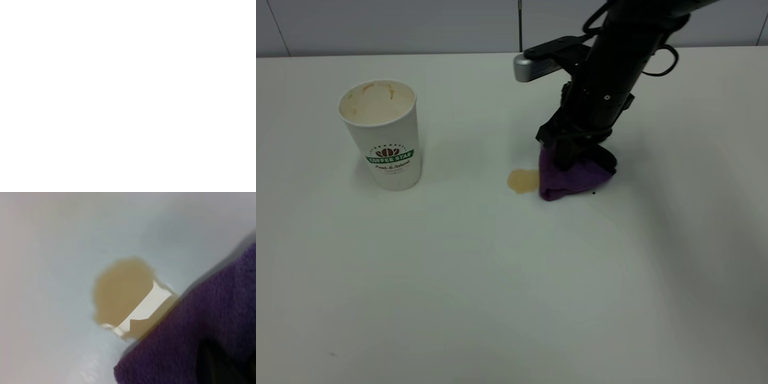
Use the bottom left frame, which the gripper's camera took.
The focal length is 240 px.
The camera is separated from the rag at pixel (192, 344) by 0.128 m.
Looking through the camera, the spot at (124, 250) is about 0.149 m away.
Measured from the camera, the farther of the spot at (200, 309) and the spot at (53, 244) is the spot at (53, 244).
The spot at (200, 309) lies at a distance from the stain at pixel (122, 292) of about 0.049 m.
